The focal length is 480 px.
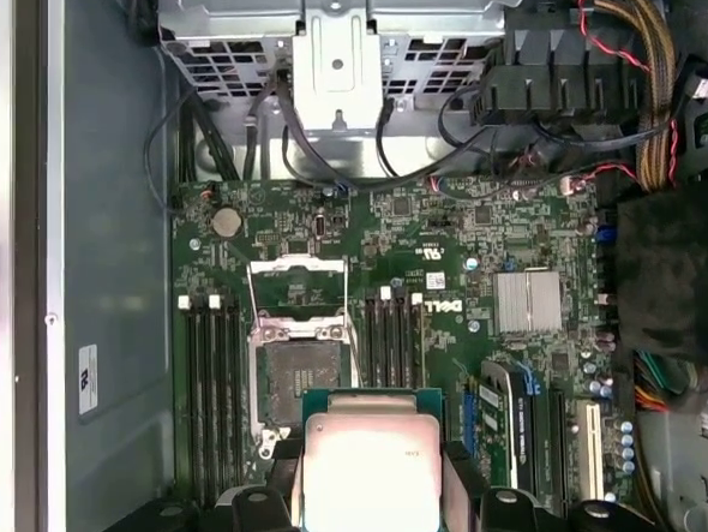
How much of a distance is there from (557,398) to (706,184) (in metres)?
0.162

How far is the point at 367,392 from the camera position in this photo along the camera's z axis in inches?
6.23

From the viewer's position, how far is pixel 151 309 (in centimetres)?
29.9

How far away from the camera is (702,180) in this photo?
24.9cm

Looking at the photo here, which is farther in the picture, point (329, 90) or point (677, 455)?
point (677, 455)

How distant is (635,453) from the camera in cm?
33.9

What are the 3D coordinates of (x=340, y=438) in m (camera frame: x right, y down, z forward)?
(-0.004, 0.052, 0.143)

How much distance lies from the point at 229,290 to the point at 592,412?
26.3 centimetres

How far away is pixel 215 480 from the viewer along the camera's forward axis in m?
0.325

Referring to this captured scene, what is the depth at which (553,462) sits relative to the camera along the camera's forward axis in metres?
0.333

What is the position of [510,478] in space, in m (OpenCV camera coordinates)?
(0.087, 0.118, 0.265)

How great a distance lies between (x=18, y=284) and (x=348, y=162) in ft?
0.755

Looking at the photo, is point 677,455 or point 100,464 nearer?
point 100,464

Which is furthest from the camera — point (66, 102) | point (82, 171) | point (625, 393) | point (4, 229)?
point (4, 229)

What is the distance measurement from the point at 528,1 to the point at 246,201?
212mm

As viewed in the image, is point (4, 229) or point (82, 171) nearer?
point (82, 171)

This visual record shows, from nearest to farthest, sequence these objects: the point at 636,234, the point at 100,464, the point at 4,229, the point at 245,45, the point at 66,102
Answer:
the point at 66,102 → the point at 100,464 → the point at 245,45 → the point at 636,234 → the point at 4,229

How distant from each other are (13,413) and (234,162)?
0.223 meters

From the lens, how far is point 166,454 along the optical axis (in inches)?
12.62

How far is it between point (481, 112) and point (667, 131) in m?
0.104

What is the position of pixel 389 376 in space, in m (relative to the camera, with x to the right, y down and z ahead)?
(0.024, 0.076, 0.331)

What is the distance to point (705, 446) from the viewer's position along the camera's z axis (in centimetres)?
28.6

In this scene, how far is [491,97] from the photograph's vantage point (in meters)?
0.268
